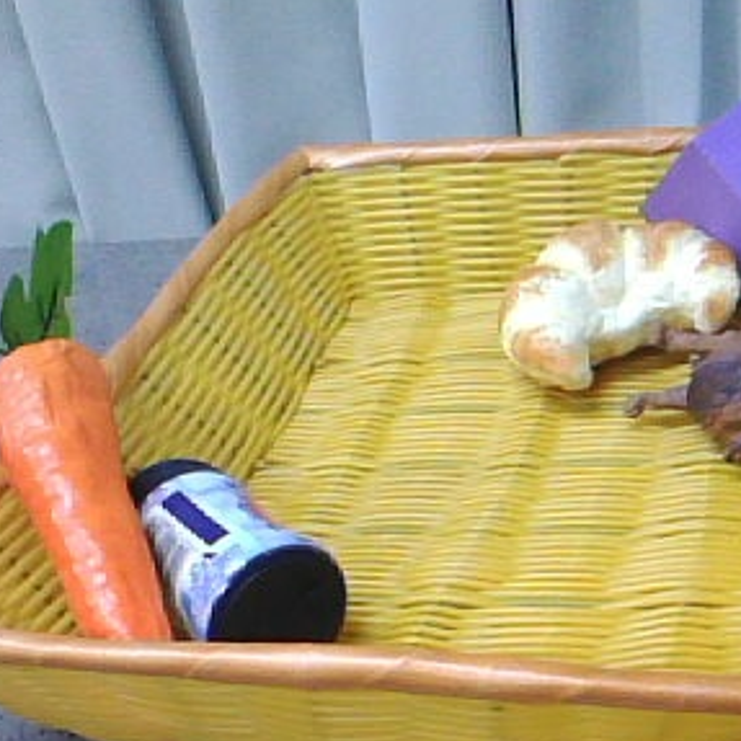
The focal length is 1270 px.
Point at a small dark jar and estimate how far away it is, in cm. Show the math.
Location: (238, 556)
Edge pixels: (153, 549), (329, 549)
Apparent span = 329 − 153 = 176 px
Physical span ≈ 5.5 cm
Distance = focal length × physical span / apparent span = 1270 × 5.5 / 176 = 39.7 cm
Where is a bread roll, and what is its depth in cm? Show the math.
Location: (618, 295)
Edge pixels: (502, 342), (722, 245)
Apparent span = √((722 − 502)² + (342 − 245)²) = 240 px
Physical span ≈ 9.4 cm
Distance = focal length × physical span / apparent span = 1270 × 9.4 / 240 = 49.7 cm
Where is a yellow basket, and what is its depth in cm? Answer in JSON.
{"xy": [388, 675], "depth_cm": 29.2}
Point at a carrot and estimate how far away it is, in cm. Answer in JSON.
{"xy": [78, 486], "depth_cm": 37.7}
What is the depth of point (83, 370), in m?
0.402
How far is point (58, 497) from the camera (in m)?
0.376
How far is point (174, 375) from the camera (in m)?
0.498
